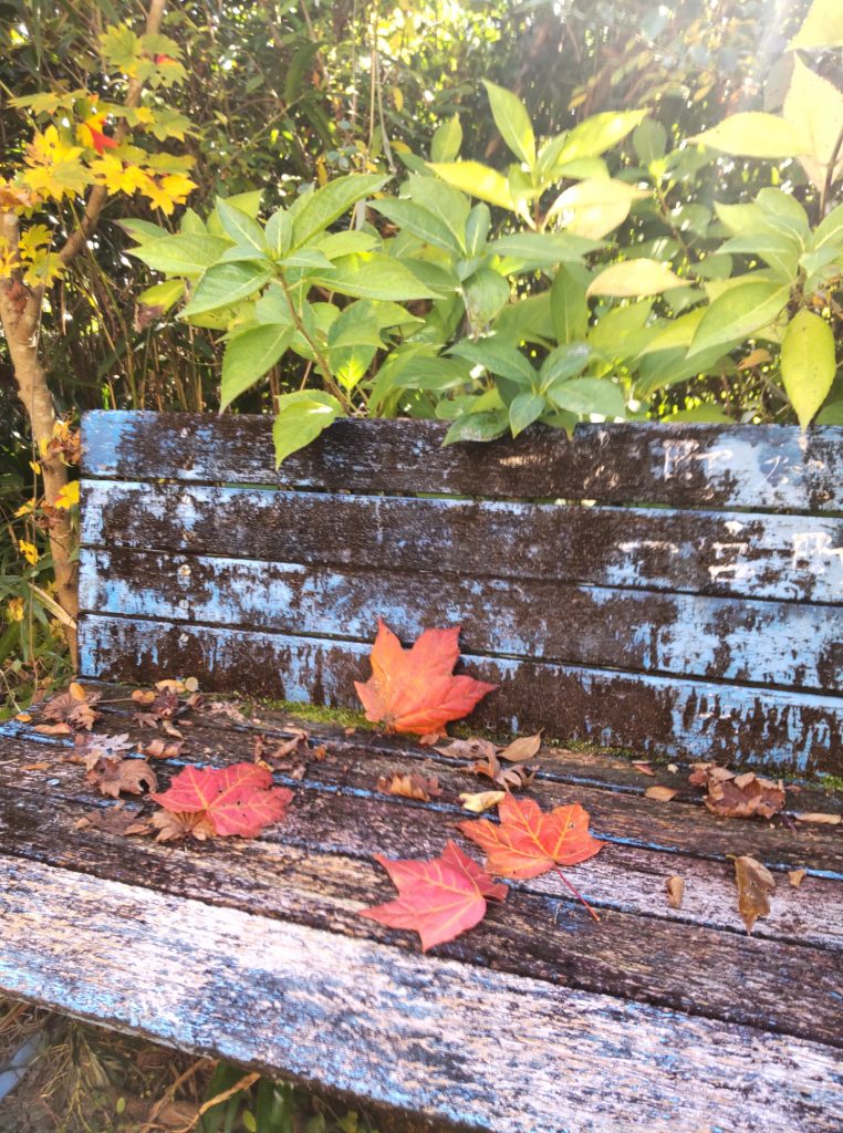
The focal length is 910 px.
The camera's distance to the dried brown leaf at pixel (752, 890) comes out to 61cm.
